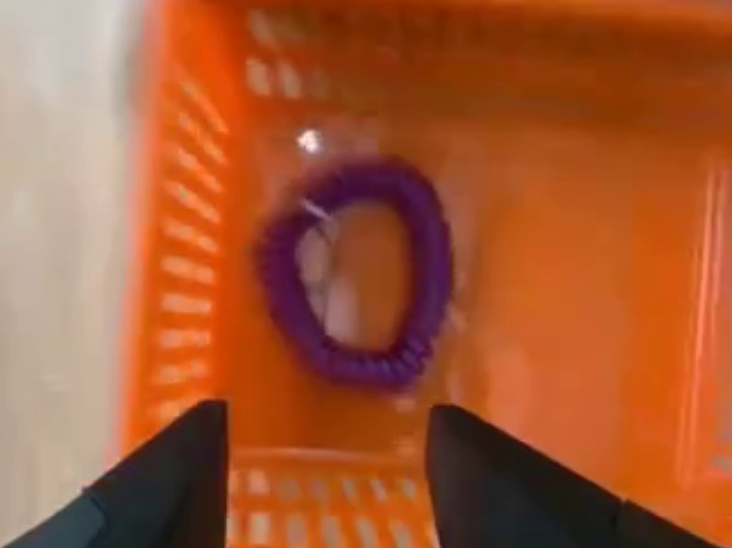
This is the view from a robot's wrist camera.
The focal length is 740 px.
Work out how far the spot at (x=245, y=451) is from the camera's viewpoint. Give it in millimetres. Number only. 182
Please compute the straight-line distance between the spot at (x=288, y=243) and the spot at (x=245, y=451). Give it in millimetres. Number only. 54
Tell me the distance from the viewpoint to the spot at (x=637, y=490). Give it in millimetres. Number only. 196
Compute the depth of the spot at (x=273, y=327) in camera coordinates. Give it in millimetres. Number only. 185
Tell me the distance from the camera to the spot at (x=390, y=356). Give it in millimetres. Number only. 186
